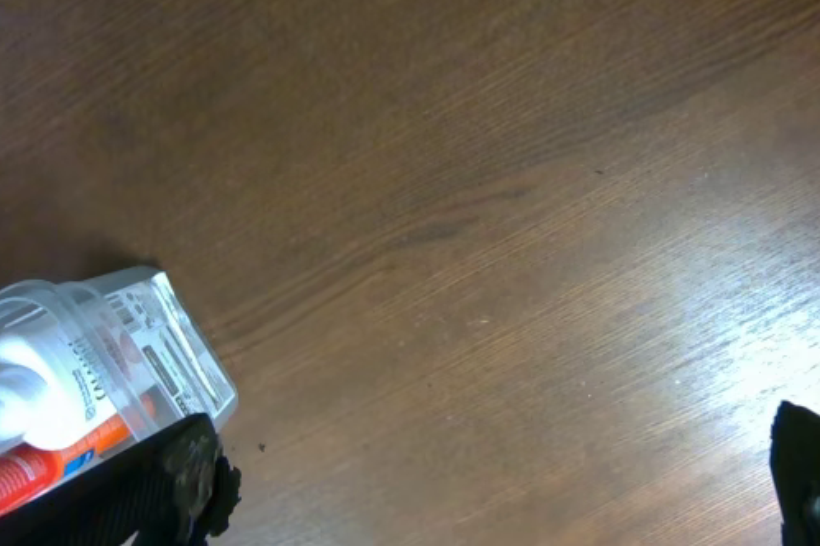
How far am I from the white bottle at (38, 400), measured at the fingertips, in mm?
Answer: roughly 253 mm
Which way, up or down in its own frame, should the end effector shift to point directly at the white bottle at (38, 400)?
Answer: down
